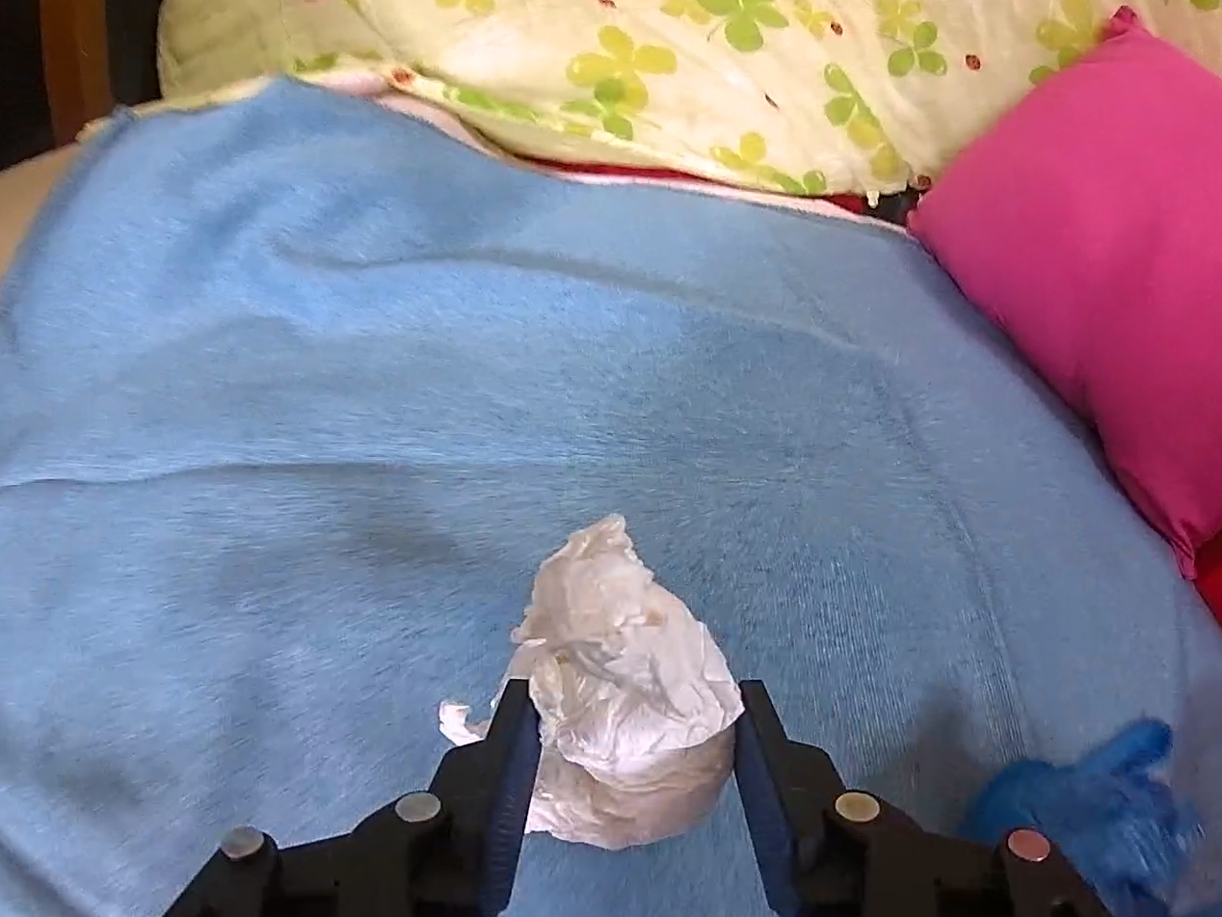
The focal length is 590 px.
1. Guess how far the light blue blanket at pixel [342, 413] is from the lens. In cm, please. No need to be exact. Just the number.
20
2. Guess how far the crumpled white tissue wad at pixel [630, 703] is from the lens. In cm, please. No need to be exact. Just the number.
11
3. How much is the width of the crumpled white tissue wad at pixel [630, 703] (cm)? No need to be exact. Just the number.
4
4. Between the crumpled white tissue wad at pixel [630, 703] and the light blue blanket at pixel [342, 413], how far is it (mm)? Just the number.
161
